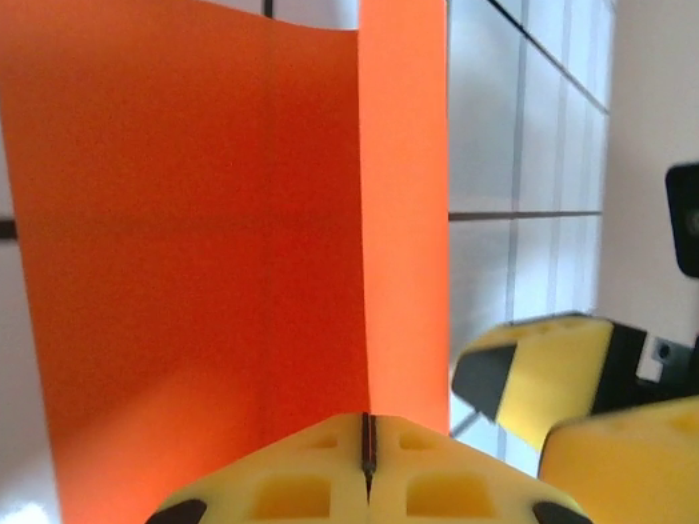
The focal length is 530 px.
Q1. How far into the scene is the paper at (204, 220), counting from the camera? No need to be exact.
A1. 11 centimetres.

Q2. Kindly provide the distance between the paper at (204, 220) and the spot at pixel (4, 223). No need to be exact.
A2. 4 centimetres.

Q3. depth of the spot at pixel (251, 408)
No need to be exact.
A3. 13 centimetres.

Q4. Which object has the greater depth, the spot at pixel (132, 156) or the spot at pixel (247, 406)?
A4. The spot at pixel (247, 406).

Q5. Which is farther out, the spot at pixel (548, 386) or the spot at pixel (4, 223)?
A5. The spot at pixel (548, 386).

